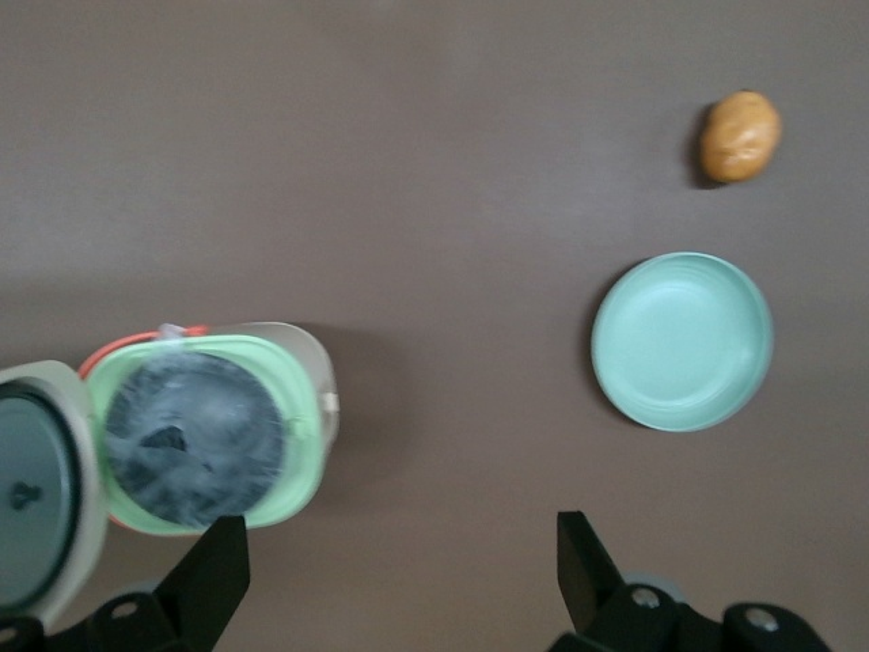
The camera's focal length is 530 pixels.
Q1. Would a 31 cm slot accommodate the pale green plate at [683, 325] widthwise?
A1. yes

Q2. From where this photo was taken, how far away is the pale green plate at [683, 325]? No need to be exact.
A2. 58 cm

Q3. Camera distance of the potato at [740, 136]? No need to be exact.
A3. 52 cm

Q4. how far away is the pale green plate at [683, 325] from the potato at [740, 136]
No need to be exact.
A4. 20 cm

